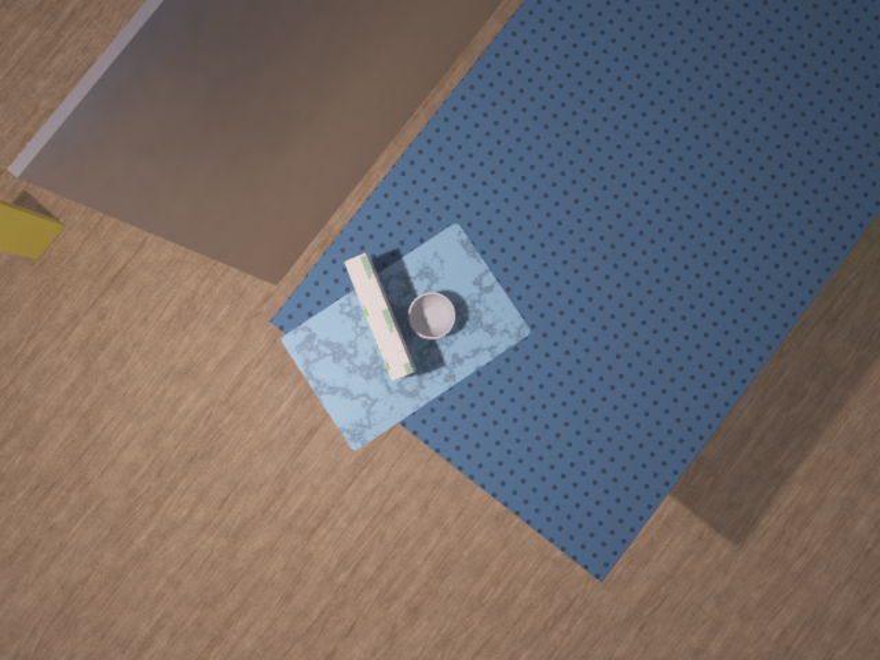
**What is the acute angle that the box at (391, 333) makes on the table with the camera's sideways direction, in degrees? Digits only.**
68

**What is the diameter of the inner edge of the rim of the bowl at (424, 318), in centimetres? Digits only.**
8.6

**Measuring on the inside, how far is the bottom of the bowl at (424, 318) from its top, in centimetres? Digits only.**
4.6

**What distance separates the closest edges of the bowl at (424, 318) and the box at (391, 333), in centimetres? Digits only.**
2.5

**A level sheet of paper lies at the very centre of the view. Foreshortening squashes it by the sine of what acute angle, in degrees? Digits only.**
87

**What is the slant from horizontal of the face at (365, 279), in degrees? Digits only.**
0

